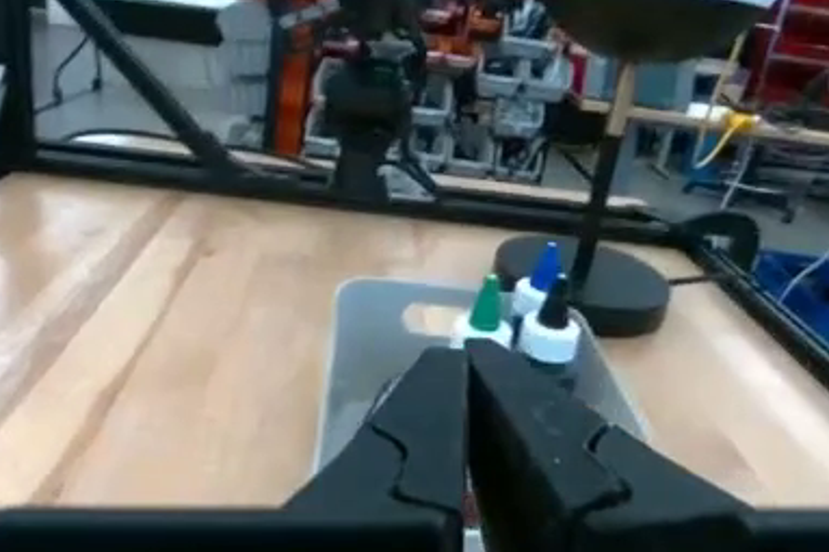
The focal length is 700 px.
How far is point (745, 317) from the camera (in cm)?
61.8
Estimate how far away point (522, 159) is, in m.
2.329
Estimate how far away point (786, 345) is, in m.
0.574
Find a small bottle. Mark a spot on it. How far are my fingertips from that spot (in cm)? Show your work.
Where the fingertips would meet: pixel (464, 363), depth ≈ 10.9 cm
Small bottle: pixel (548, 345), depth ≈ 32.6 cm
Forward = object depth - fingertip depth = 32.6 - 10.9 = 21.7 cm
Right of the fingertips ≈ 6.0 cm
Down from the fingertips ≈ 2.8 cm
Straight-line distance = sqrt(forward^2 + right^2 + down^2) = sqrt(21.7^2 + 6.0^2 + 2.8^2) = 22.7 cm
